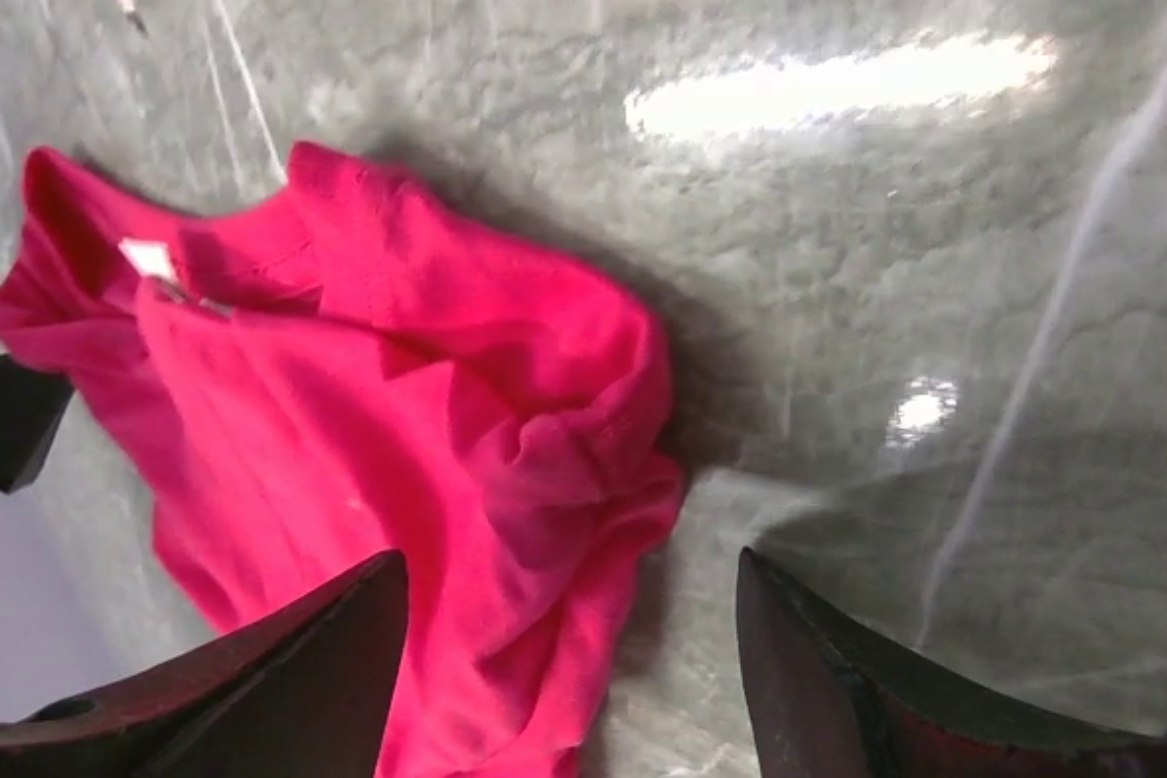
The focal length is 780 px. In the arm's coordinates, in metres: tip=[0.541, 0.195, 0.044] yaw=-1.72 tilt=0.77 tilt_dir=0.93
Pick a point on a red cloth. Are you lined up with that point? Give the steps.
Red cloth: at (368, 374)
Going straight down, the gripper lands at: (568, 566)
Error right in the image ≈ -0.060 m
Error up in the image ≈ 0.023 m
Image right, in the arm's axes = (cos(yaw), sin(yaw)) = (cos(-1.72), sin(-1.72)) = (-0.149, -0.989)
Image up, in the arm's axes = (-sin(yaw), cos(yaw)) = (0.989, -0.149)
Move = error right * image right + error up * image up = -0.060 * (-0.149, -0.989) + 0.023 * (0.989, -0.149) = (0.032, 0.056) m
New position = tip + move = (0.541, 0.195) + (0.032, 0.056) = (0.573, 0.251) m
Distance to move = sqrt(0.032^2 + 0.056^2) = 0.064 m
Lined up (within 0.02 m)? 0.064 >= 0.02, so no
